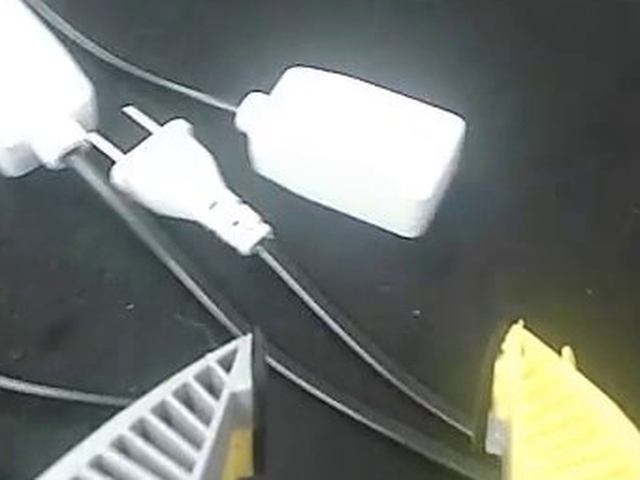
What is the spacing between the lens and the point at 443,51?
0.25 meters

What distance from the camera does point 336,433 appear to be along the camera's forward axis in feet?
0.64

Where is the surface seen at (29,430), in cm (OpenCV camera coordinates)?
(-6.4, 4.2, 19.3)

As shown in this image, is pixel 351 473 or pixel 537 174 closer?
pixel 351 473

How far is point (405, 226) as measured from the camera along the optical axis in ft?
0.70

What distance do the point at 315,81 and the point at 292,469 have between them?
96mm

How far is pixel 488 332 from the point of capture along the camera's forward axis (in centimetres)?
20.9

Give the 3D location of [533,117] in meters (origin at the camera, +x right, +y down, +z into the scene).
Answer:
(0.061, -0.035, 0.243)

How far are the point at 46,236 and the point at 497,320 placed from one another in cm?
11.4

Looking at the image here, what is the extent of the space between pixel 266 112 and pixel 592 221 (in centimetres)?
9.1

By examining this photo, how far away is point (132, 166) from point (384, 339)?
0.07 metres

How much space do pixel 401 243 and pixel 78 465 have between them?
0.13m

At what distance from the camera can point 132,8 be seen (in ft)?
0.84

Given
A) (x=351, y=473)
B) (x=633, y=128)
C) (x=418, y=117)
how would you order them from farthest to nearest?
(x=633, y=128) → (x=418, y=117) → (x=351, y=473)

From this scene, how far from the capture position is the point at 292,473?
0.626 feet

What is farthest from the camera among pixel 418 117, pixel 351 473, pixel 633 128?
pixel 633 128

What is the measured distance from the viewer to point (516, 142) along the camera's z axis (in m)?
0.24

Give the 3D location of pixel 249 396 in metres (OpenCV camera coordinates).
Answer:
(-0.009, 0.020, 0.111)

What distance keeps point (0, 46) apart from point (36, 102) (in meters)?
0.02

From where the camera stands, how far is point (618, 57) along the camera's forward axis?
256 millimetres

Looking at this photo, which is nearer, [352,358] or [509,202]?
[352,358]

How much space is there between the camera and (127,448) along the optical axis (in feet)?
0.34
